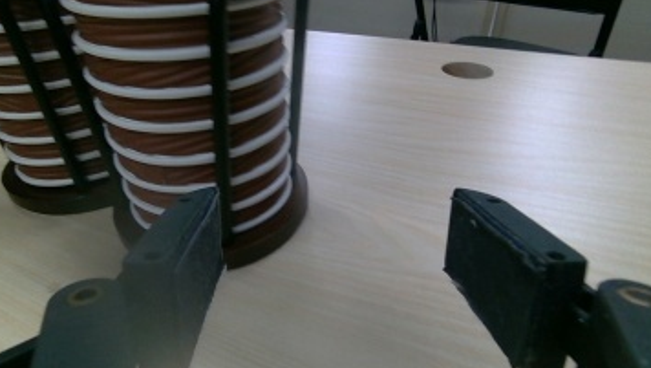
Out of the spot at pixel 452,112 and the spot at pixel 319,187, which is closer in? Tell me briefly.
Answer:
Looks like the spot at pixel 319,187.
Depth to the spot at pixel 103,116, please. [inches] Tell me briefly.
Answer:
6.3 in from the camera.
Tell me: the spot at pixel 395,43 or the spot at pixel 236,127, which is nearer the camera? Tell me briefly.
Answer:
Should be the spot at pixel 236,127.
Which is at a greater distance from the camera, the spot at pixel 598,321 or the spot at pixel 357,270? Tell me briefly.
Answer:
The spot at pixel 357,270.
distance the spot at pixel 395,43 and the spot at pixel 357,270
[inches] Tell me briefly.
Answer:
The distance is about 14.6 in.
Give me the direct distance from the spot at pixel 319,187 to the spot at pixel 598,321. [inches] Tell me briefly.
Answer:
Estimated: 7.4 in.
